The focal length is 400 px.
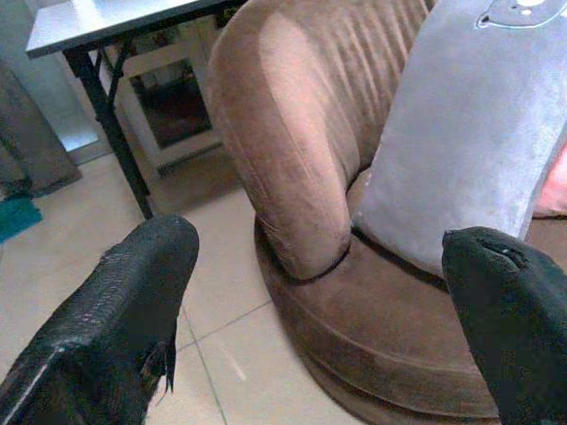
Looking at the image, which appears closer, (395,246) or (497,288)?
(497,288)

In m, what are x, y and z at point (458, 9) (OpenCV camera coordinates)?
(0.222, -0.258, 0.497)

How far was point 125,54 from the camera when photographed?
86.8 cm

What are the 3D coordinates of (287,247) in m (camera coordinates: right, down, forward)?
(0.007, 0.049, 0.556)

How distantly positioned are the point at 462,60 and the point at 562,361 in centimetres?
48.1

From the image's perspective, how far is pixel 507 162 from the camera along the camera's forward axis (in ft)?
1.458

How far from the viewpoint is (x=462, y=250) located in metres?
0.088

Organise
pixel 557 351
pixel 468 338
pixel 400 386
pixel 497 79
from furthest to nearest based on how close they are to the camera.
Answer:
pixel 400 386, pixel 497 79, pixel 468 338, pixel 557 351

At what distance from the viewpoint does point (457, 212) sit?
474mm

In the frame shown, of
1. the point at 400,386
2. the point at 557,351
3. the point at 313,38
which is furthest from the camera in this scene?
the point at 313,38

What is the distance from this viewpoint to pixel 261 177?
1.694 feet

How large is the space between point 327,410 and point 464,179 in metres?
0.572

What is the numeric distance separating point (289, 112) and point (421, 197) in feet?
0.689

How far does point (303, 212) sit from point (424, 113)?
0.657 feet

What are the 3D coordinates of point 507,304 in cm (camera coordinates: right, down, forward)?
(4.2, 1.7, 7.4)

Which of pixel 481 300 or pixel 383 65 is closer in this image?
pixel 481 300

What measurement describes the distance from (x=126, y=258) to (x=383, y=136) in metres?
0.542

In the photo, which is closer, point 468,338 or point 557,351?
point 557,351

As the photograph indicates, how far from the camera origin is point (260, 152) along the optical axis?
0.517m

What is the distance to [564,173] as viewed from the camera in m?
0.525

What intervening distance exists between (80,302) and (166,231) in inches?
1.01

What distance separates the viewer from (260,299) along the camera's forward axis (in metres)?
1.072

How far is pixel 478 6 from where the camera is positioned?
47.4cm
